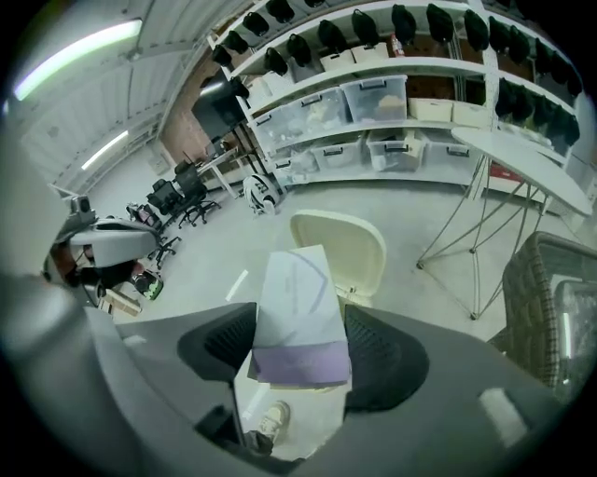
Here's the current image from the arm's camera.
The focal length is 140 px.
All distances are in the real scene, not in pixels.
how far between the point at (195, 122) and the point at (206, 222) Answer: approx. 7.4 feet
Say the depth of the point at (206, 222). Answer: approx. 7.2 feet
what is distance of the point at (428, 277) to the camera Answer: approx. 1.9 feet
Distance of the point at (289, 238) from the lens? Answer: approx. 3.8 feet
I want to know how far the point at (323, 150) is from the camera. Answer: approx. 3.6 feet
what is distance between the point at (323, 150) and the point at (428, 277) Answer: approx. 3.9 feet
Check if the point at (195, 122) is closer to camera than the point at (229, 237). Answer: no
